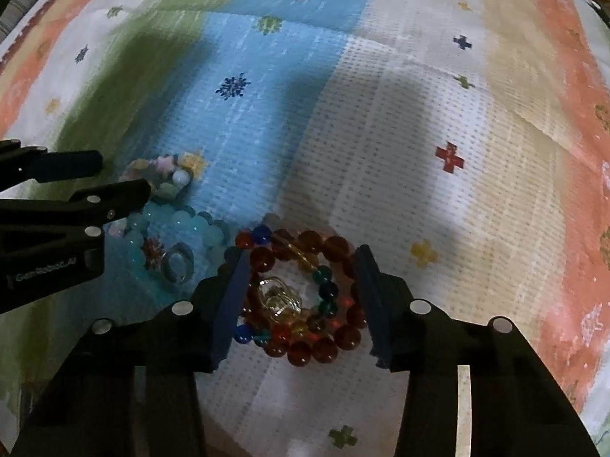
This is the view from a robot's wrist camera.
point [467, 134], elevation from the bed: 0.00 m.
